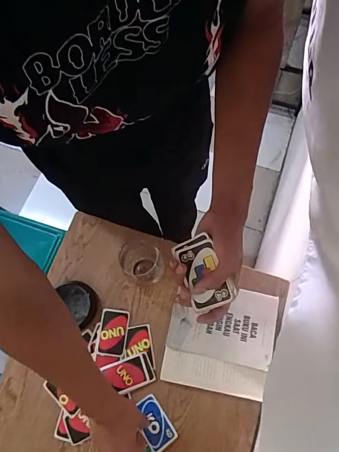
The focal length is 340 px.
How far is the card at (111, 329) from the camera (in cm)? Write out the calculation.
Edge pixels: (117, 309), (108, 355)
True size: about 9.1 cm
Apparent size = sqrt((117 - 108)^2 + (355 - 309)^2) = 47 px
Distance from the camera = focal length * true size / apparent size = 340 * 9.1 / 47 = 65.8 cm
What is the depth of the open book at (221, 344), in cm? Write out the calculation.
Edge pixels: (168, 327), (272, 350)
True size: about 20.2 cm
Apparent size = sqrt((272 - 168)^2 + (350 - 327)^2) = 107 px
Distance from the camera = focal length * true size / apparent size = 340 * 20.2 / 107 = 64.2 cm
